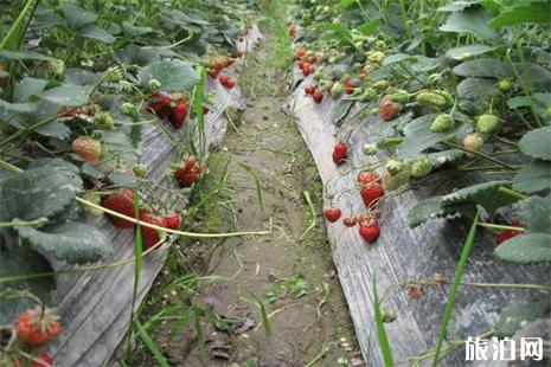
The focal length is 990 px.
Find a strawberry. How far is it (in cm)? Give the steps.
Location: (38, 327)
Endpoints: (15, 330), (59, 323)
Size in pixels = sqrt((59 - 15)^2 + (330 - 323)^2) = 45 px
True size ≈ 3.2 cm
Distance = focal length * true size / size in pixels = 990 * 3.2 / 45 = 70.4 cm
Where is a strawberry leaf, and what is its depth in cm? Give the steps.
Location: (69, 242)
Endpoints: (15, 229), (111, 249)
Size in pixels = sqrt((111 - 15)^2 + (249 - 229)^2) = 98 px
True size ≈ 8.1 cm
Distance = focal length * true size / size in pixels = 990 * 8.1 / 98 = 81.8 cm
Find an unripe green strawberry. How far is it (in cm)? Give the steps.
Location: (431, 100)
Endpoints: (417, 97), (447, 101)
Size in pixels = sqrt((447 - 417)^2 + (101 - 97)^2) = 30 px
True size ≈ 3.3 cm
Distance = focal length * true size / size in pixels = 990 * 3.3 / 30 = 108.9 cm
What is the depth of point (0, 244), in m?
0.894
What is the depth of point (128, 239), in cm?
107.6
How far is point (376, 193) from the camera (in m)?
1.147
